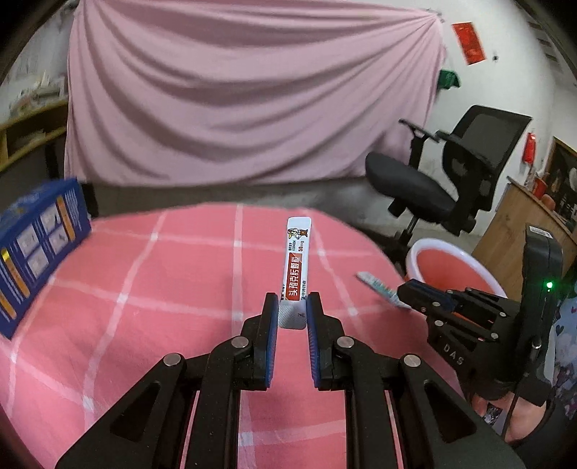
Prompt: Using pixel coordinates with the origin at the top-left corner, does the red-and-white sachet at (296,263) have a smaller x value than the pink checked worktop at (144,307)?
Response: No.

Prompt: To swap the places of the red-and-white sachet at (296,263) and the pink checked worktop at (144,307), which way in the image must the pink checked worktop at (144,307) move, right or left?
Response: Right.

